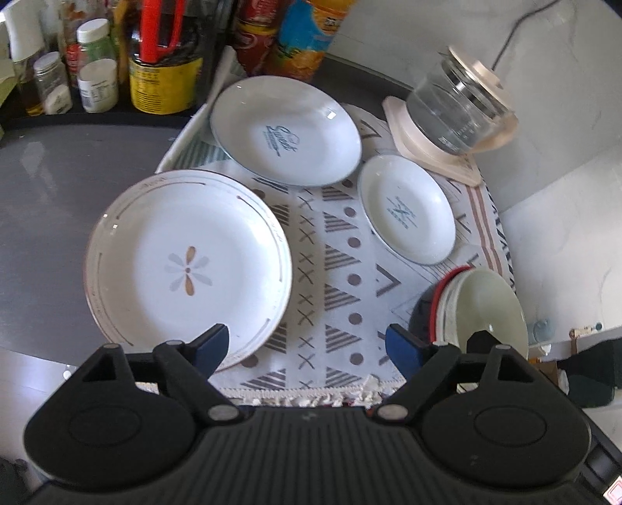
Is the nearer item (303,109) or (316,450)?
(316,450)

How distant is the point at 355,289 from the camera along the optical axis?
32.7 centimetres

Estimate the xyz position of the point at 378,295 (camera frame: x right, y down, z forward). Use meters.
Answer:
(0.085, 0.044, 0.337)

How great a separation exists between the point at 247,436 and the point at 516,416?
0.063 metres

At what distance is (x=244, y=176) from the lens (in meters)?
0.321

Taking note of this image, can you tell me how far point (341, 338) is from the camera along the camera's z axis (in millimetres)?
301

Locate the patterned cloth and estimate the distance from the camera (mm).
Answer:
(331, 249), 330 mm

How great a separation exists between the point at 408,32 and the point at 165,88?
1.306ft

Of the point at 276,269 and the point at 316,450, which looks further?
the point at 276,269

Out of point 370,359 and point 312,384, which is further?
point 370,359

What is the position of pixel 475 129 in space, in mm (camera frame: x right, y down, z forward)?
(258, -199, 359)

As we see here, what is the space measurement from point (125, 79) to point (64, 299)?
275mm

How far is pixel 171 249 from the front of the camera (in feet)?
0.854

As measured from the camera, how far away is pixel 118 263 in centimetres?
23.1

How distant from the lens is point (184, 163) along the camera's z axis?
299 millimetres

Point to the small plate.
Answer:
[406, 210]

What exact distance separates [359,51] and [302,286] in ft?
1.378

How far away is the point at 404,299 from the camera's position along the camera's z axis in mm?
350

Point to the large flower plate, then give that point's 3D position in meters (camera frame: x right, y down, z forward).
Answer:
(187, 268), at (-0.116, 0.009, 0.261)

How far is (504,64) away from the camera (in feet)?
1.234

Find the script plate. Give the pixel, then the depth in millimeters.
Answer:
(286, 130), 366 millimeters
